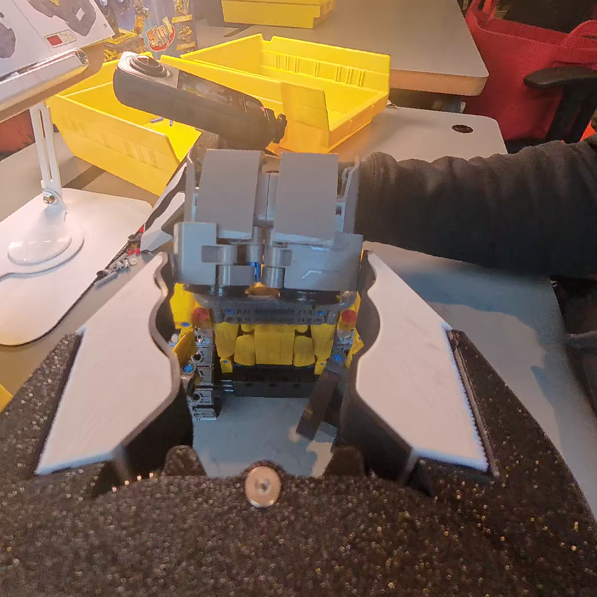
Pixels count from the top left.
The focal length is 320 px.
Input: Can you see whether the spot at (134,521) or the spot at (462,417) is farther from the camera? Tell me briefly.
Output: The spot at (462,417), by depth.
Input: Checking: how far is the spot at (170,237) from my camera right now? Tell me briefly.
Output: Estimated at 30.0 cm.
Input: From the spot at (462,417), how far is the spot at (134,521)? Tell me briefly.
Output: About 6.5 cm.
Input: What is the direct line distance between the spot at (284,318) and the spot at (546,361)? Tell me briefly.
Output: About 25.1 cm, straight-line.
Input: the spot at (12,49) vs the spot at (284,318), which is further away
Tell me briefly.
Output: The spot at (12,49) is further away.
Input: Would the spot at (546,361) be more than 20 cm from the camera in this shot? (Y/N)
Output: Y
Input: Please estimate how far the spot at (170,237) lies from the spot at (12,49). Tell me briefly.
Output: That's roughly 18.0 cm.
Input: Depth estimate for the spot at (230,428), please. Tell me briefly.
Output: Its depth is about 23.1 cm.
